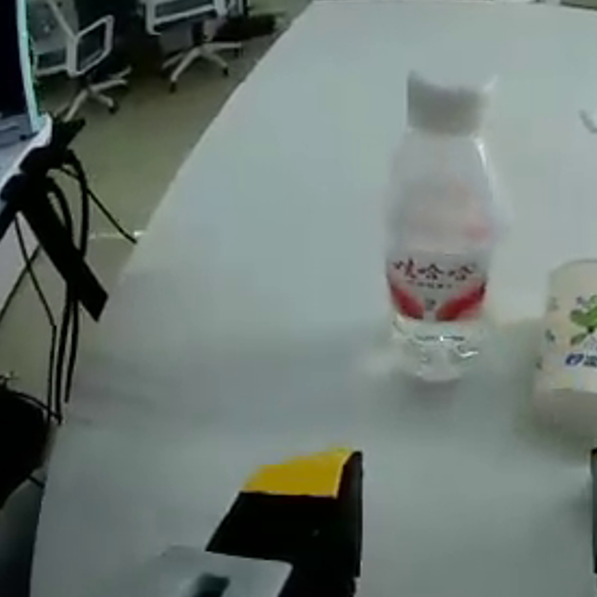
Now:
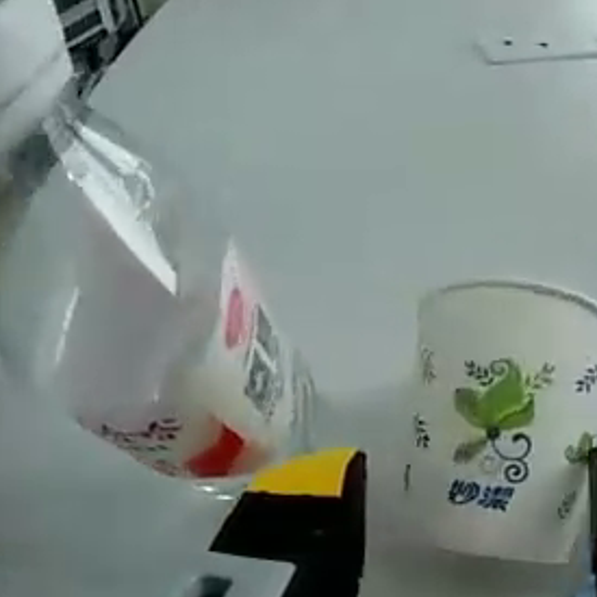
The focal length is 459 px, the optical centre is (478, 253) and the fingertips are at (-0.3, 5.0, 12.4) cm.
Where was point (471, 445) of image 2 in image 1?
[579, 336]
